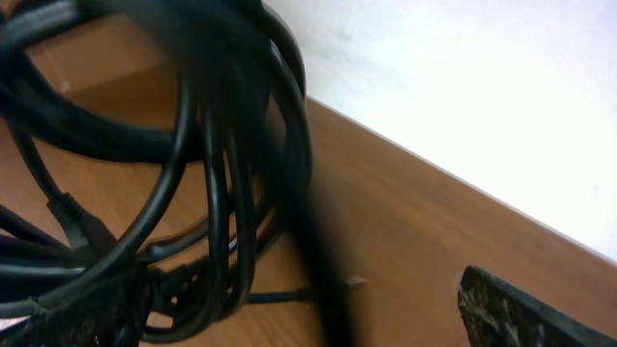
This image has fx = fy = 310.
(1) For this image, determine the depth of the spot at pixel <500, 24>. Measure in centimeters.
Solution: Looks like 41 centimeters.
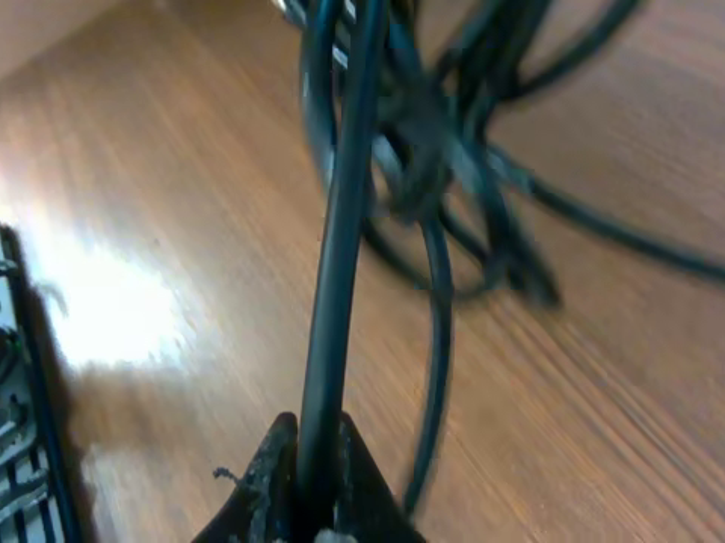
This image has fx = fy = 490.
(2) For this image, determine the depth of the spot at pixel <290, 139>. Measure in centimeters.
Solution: Looks like 50 centimeters.
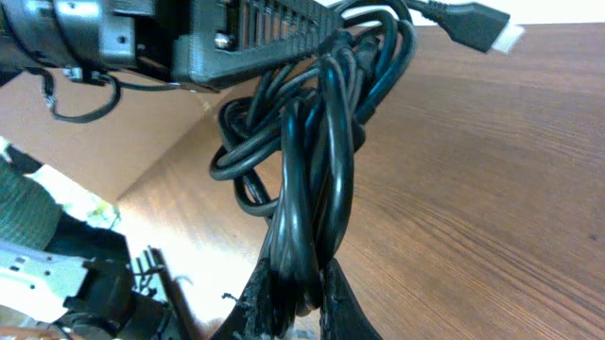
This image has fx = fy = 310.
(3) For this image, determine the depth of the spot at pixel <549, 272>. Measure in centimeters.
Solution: Looks like 29 centimeters.
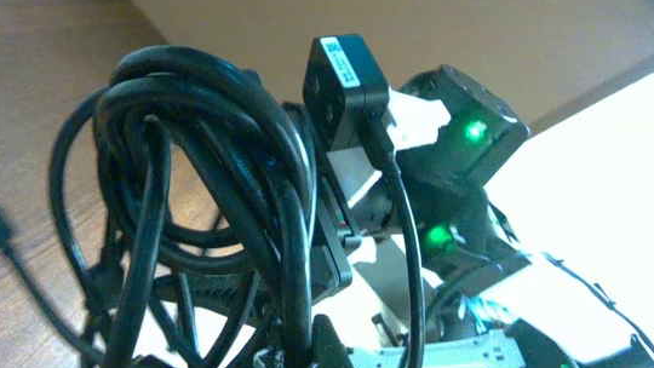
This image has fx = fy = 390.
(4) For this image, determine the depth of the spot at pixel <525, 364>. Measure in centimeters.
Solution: Looks like 43 centimeters.
